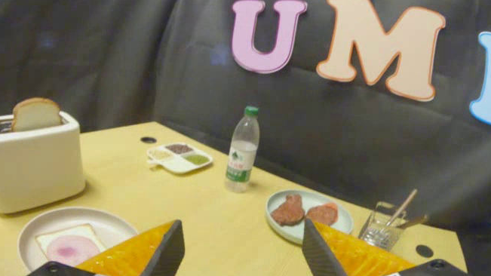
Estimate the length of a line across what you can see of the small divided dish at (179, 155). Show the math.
Physical span ~ 18.1 cm
Edges: (148, 158), (212, 158)
Span in the image = 212 - 148 = 64 px
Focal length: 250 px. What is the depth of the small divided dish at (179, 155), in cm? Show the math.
Distance from the camera = focal length * physical span / span in the image = 250 * 18.1 / 64 = 70.7 cm
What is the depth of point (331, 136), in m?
0.717
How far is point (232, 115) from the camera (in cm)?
89.4
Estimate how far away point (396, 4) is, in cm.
54.6
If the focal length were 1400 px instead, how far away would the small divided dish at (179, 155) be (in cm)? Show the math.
Distance from the camera = focal length * physical span / span in the image = 1400 * 18.1 / 64 = 395.9 cm
